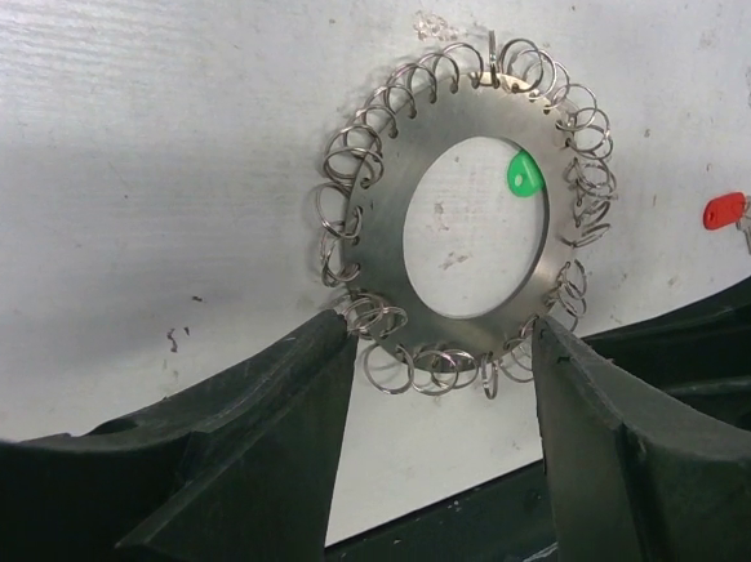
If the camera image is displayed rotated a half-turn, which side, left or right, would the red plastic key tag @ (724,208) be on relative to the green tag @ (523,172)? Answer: Left
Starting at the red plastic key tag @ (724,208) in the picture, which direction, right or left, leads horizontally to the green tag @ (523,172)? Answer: Left
